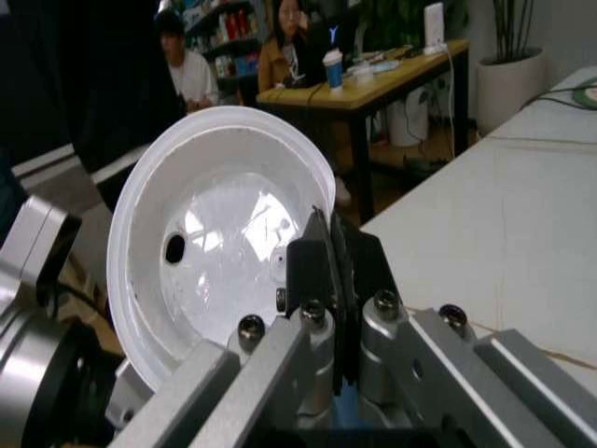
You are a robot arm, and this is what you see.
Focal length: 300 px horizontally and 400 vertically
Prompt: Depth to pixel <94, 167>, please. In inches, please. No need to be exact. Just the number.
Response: 33

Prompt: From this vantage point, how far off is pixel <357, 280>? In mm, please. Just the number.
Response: 105

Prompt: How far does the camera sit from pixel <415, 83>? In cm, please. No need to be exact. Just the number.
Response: 136

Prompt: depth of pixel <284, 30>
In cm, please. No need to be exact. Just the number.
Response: 201

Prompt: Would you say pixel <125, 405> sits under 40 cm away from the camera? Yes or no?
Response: yes

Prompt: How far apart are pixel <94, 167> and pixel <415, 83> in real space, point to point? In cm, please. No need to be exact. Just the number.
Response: 127

